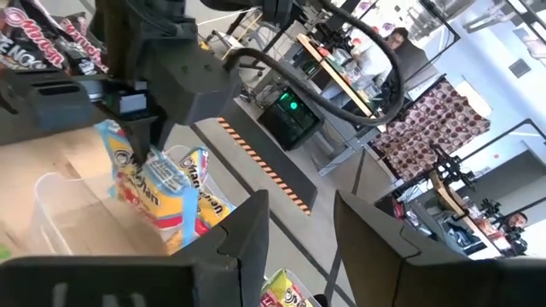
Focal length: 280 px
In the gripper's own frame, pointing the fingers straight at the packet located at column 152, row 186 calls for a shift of 0.133 m to the left and 0.068 m down.
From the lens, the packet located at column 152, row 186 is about 0.269 m away.
